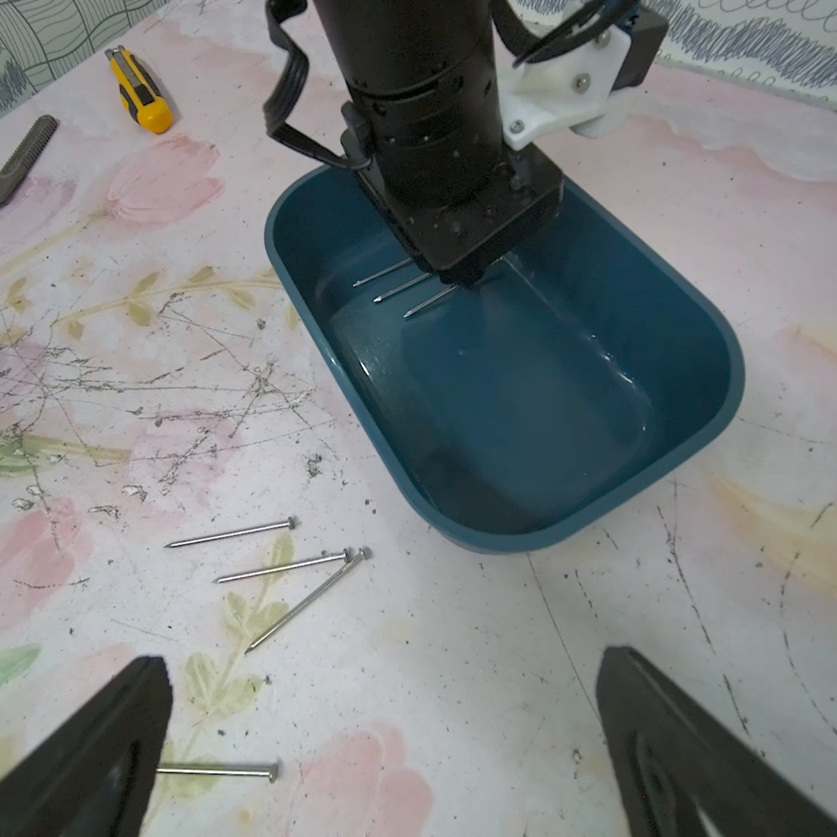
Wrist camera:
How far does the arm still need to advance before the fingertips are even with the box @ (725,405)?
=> ~4.5 in
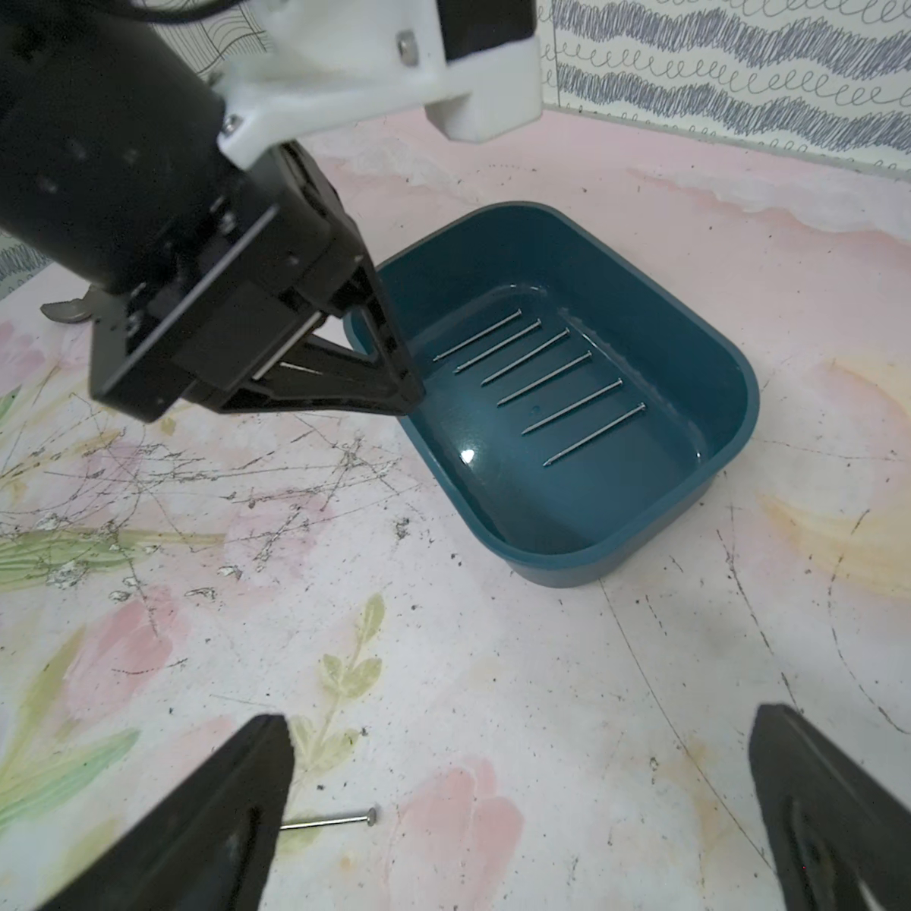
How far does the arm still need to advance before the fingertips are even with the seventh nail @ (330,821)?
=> ~3.1 in
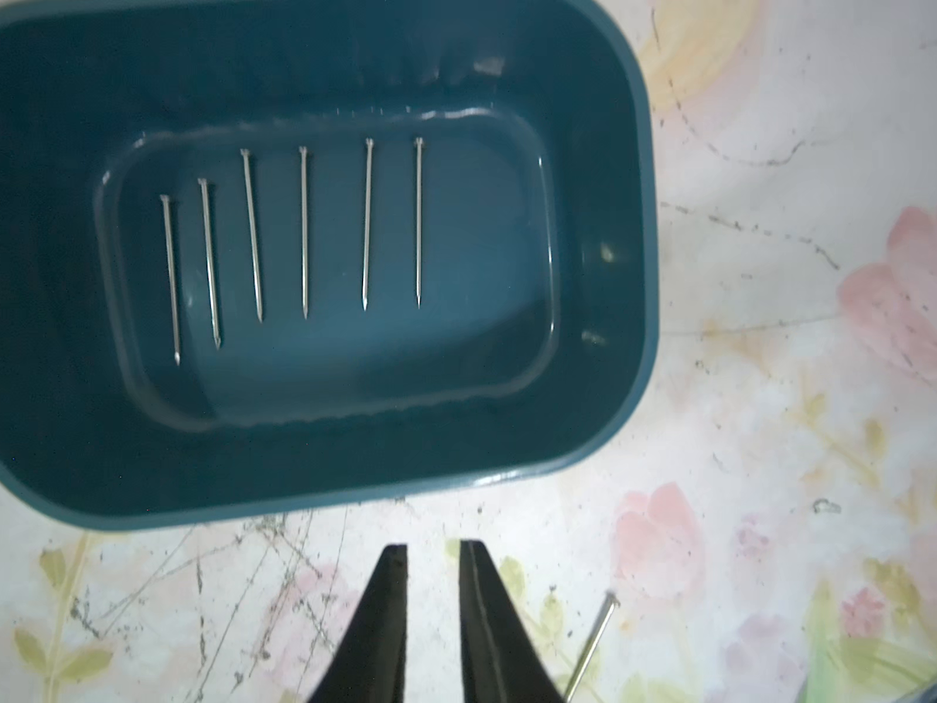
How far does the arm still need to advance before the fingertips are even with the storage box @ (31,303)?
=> ~3.2 in
